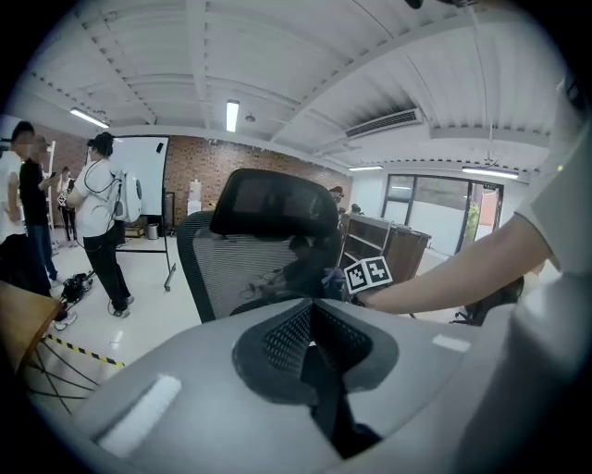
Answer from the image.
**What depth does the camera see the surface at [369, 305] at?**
about 0.293 metres

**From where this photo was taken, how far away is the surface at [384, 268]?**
about 0.294 metres

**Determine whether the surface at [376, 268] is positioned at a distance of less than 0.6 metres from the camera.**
yes

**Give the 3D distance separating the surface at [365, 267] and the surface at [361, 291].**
about 0.060 metres

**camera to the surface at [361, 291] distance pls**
about 0.297 metres

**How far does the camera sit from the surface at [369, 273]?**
about 0.287 metres

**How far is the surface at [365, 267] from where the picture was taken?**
about 0.295 metres

